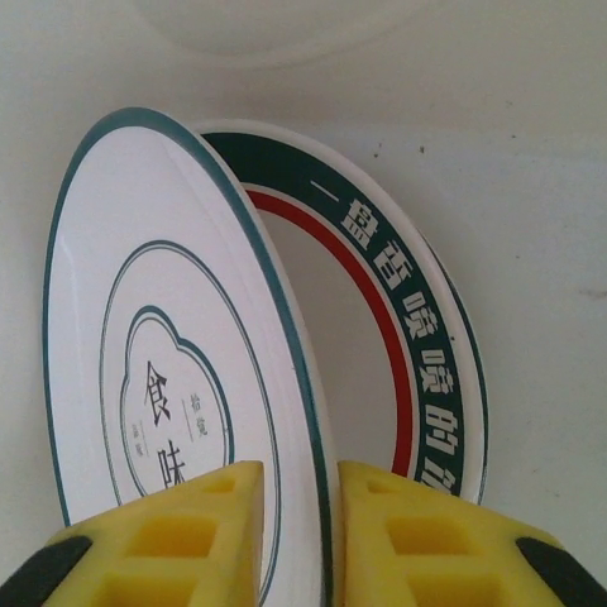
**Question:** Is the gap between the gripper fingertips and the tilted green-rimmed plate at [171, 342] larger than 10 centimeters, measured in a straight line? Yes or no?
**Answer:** no

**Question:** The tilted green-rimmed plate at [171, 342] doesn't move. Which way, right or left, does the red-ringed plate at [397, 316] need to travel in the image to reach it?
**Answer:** left

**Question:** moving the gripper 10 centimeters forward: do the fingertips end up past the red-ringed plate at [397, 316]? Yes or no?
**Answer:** yes

